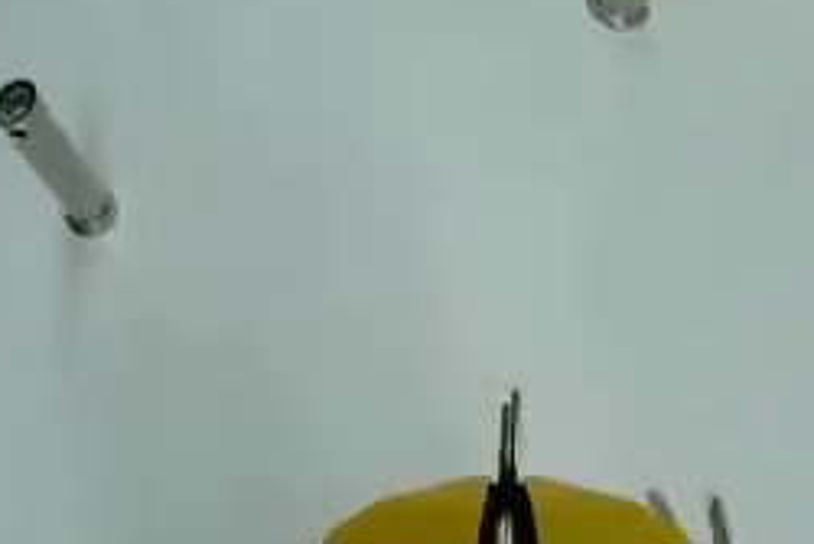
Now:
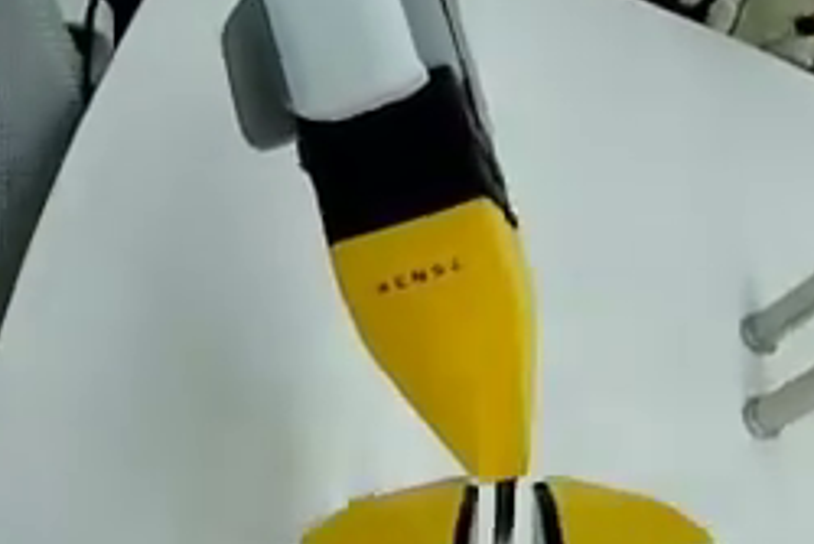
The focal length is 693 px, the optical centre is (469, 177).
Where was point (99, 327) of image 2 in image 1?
out of view
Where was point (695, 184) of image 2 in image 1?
out of view
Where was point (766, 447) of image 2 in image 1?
[632, 37]
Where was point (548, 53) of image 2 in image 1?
out of view
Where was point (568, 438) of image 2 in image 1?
[333, 62]
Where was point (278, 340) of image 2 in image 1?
[20, 54]
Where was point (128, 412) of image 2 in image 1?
out of view
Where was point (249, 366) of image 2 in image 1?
out of view
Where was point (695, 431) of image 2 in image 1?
[518, 31]
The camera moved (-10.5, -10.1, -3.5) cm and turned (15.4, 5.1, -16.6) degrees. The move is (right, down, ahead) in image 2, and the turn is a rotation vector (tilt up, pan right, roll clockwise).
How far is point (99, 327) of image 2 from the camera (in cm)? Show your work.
Match in image 1: out of view, so can't triangulate
Depth: about 22.4 cm
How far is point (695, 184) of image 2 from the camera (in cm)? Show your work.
Match in image 1: out of view, so can't triangulate
Depth: about 41.3 cm
